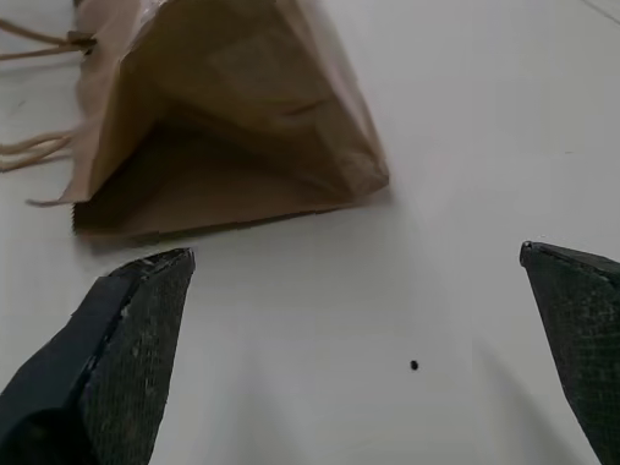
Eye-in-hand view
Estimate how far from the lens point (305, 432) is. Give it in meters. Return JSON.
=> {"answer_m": 0.137}
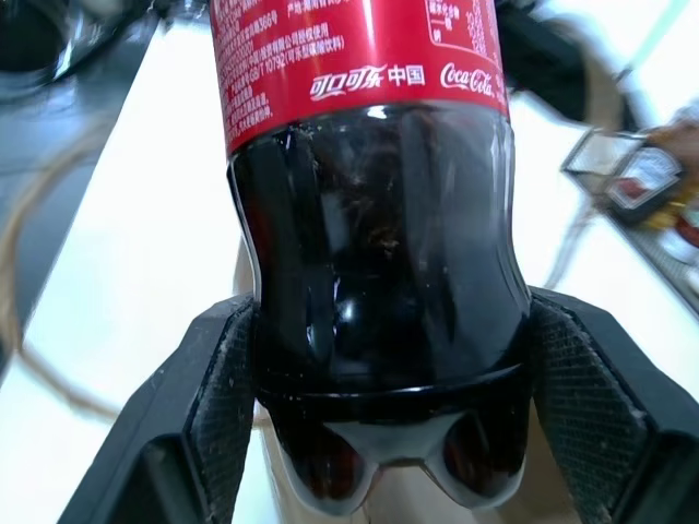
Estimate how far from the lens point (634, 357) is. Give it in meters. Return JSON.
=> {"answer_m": 0.065}
